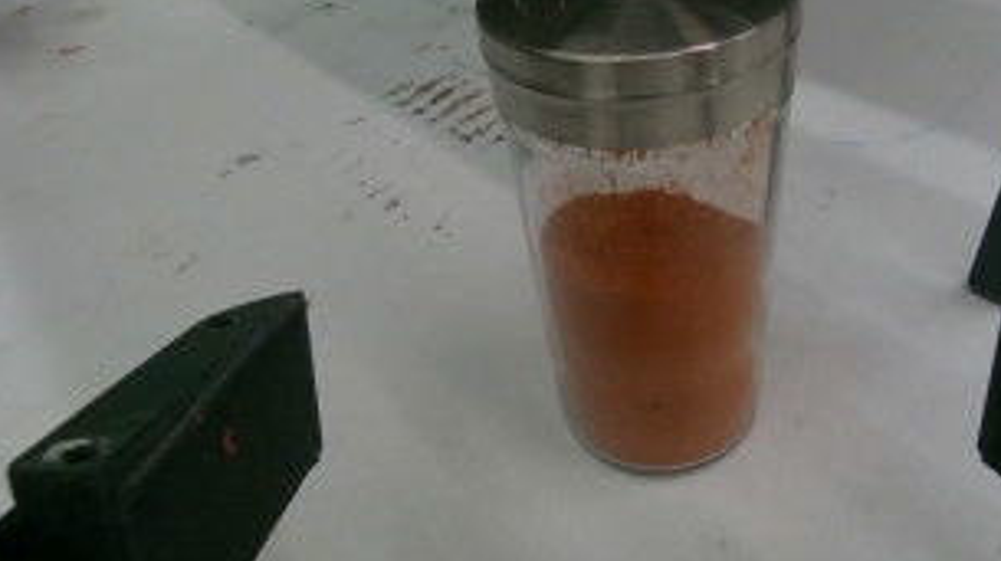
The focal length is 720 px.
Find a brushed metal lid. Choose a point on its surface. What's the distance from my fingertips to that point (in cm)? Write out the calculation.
Where the fingertips would meet: at (636, 319), depth: about 11.2 cm
Brushed metal lid: at (644, 11), depth: about 9.8 cm
Forward = object depth - fingertip depth = 9.8 - 11.2 = -1.4 cm
Right of the fingertips: about 0.0 cm
Down from the fingertips: about -4.3 cm
Straight-line distance = sqrt(forward^2 + right^2 + down^2) = sqrt((-1.4)^2 + 0.0^2 + (-4.3)^2) = 4.5 cm
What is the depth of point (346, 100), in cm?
29.9
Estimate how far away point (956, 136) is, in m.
0.236
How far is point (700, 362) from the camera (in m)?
0.132
